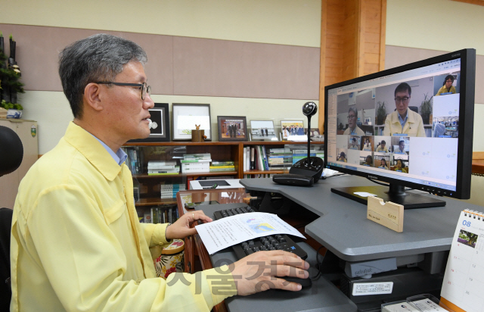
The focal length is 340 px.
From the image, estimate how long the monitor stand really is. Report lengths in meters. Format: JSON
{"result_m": 0.346}

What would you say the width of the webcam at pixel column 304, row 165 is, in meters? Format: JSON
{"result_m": 0.194}

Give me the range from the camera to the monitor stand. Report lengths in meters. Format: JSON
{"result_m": 1.038}

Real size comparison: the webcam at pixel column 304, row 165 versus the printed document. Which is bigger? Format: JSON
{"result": "webcam"}

